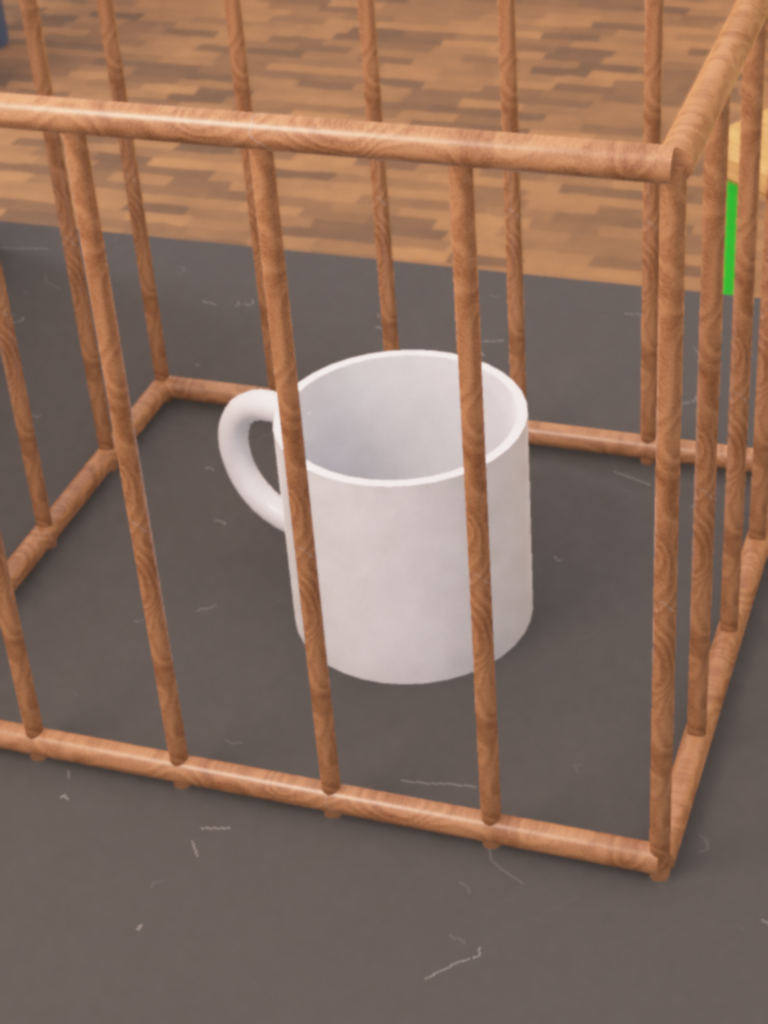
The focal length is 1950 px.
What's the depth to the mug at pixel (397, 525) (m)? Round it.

0.58 m

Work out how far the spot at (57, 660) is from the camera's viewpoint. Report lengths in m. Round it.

0.64 m

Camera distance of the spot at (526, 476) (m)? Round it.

0.61 m

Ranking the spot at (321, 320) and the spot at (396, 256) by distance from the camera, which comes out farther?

The spot at (396, 256)

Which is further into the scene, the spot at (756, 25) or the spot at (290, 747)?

The spot at (290, 747)

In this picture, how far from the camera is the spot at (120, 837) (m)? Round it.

0.57 m

